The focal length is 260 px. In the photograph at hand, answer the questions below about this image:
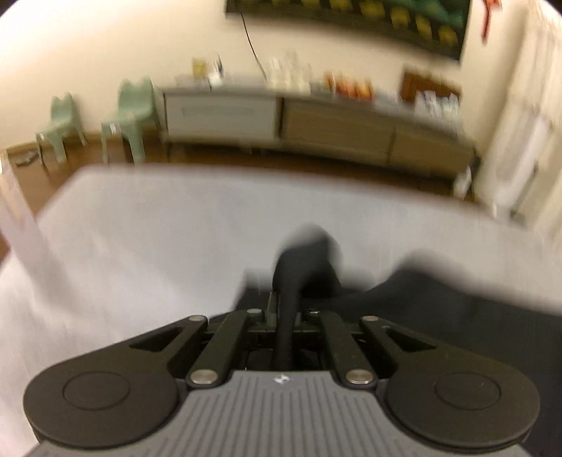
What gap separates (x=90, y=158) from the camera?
1397 mm

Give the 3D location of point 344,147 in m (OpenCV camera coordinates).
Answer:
(0.318, -0.461, 1.236)

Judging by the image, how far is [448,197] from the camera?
1.377m

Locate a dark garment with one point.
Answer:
(439,309)

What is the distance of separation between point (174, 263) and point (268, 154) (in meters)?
1.237

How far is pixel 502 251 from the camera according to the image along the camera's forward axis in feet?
1.201

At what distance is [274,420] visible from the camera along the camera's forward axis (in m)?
0.048

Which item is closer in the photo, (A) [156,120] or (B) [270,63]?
(B) [270,63]

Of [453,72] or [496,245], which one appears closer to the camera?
[496,245]

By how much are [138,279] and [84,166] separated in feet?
5.405

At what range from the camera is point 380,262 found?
1.047ft

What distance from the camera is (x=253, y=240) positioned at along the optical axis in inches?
12.85

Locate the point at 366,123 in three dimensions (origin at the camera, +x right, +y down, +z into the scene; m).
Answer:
(0.412, -0.567, 1.141)

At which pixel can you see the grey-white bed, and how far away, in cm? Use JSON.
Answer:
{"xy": [140, 229], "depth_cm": 31.8}

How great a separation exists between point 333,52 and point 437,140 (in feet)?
2.478

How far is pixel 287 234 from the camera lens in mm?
340

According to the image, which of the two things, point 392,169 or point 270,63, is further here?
point 392,169

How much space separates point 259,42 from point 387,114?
2.680 ft

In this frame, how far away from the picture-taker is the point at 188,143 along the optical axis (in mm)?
1469
